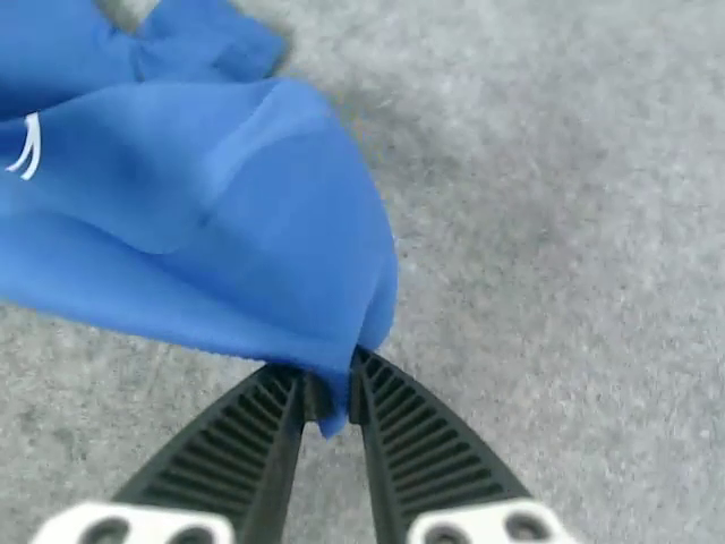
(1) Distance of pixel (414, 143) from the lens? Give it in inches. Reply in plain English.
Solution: Pixel (414, 143) lies at roughly 11.3 inches from the camera.
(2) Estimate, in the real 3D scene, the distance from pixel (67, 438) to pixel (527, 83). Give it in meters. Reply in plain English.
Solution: The 3D distance between pixel (67, 438) and pixel (527, 83) comes to 0.313 meters.
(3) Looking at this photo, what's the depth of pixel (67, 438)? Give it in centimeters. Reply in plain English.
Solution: Measured from the camera, pixel (67, 438) is 26.0 centimeters away.
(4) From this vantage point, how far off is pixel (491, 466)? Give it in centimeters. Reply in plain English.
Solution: Measured from the camera, pixel (491, 466) is 8.8 centimeters away.
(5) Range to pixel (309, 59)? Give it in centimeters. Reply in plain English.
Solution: From the viewpoint of this photo, pixel (309, 59) is 27.1 centimeters away.
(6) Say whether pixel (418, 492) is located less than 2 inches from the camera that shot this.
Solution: No
